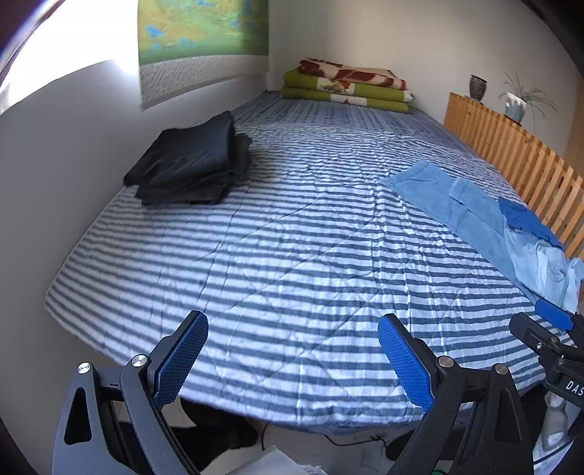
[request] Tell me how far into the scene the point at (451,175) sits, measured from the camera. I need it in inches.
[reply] It's about 23.0 in away.
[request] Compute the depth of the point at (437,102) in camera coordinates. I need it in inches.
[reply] 51.4 in, roughly.
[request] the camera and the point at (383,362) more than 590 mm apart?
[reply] no
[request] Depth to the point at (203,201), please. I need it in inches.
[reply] About 18.7 in from the camera.
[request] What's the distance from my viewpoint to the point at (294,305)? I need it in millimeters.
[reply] 301 mm from the camera.
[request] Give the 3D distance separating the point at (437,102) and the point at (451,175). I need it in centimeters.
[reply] 141.8 cm or so.
